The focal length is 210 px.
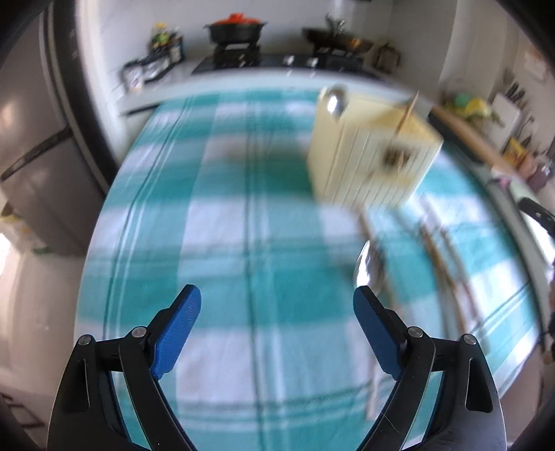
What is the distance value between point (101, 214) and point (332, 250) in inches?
13.97

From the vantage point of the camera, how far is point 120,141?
520 mm

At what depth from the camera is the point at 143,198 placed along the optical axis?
11.20 inches

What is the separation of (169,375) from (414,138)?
36.6 centimetres

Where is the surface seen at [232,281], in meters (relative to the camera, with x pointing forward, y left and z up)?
(0.224, 0.047, -0.055)

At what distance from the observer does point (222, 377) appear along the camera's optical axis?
6.44 inches

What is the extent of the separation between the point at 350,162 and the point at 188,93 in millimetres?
545

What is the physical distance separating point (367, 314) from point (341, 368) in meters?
0.130

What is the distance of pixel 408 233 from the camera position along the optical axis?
27.4 centimetres

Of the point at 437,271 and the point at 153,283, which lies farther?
the point at 437,271

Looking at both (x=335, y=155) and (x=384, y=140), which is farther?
(x=335, y=155)

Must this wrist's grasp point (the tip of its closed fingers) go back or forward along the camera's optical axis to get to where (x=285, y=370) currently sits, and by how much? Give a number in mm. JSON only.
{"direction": "forward", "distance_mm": 42}

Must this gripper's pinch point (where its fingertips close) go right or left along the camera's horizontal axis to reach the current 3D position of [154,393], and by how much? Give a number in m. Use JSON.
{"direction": "left", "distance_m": 0.034}

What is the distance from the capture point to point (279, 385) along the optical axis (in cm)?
16.3

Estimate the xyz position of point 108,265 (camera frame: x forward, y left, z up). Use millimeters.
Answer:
(216, 221, -47)

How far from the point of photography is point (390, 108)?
0.890 ft

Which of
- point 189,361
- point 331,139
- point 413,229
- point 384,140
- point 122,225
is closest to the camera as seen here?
point 189,361

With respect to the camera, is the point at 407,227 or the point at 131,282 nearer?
the point at 131,282

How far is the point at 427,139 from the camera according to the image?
22.6 cm

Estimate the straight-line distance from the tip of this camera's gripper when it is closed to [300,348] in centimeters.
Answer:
10.1

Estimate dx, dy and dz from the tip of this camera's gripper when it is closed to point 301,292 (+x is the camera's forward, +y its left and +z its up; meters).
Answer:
(0.090, -0.027, -0.032)

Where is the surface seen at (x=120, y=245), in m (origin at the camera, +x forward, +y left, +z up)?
(0.235, 0.211, -0.022)

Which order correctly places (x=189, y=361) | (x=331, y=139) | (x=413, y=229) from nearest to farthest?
(x=189, y=361) < (x=331, y=139) < (x=413, y=229)

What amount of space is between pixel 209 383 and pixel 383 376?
6.95 inches

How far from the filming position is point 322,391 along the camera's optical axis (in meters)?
0.159

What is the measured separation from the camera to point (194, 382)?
6.19 inches

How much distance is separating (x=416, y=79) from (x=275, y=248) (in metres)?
1.120
